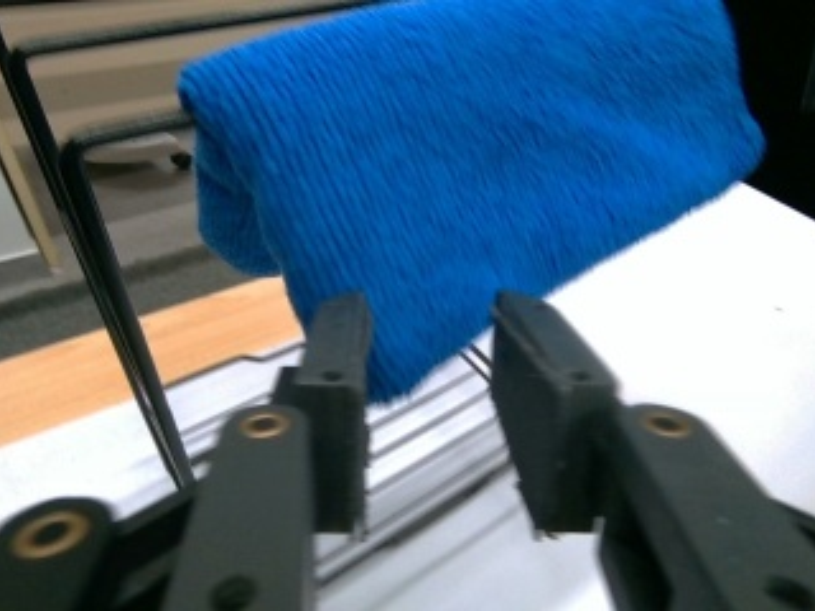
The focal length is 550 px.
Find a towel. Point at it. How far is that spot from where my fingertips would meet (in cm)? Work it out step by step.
Where the fingertips would meet: at (419, 342), depth ≈ 11.4 cm
Towel: at (469, 164), depth ≈ 14.0 cm
Forward = object depth - fingertip depth = 14.0 - 11.4 = 2.6 cm
Right of the fingertips ≈ 1.5 cm
Down from the fingertips ≈ -4.3 cm
Straight-line distance = sqrt(forward^2 + right^2 + down^2) = sqrt(2.6^2 + 1.5^2 + (-4.3)^2) = 5.2 cm
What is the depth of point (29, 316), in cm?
124.9
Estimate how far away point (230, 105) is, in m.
0.122
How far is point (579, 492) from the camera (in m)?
0.079
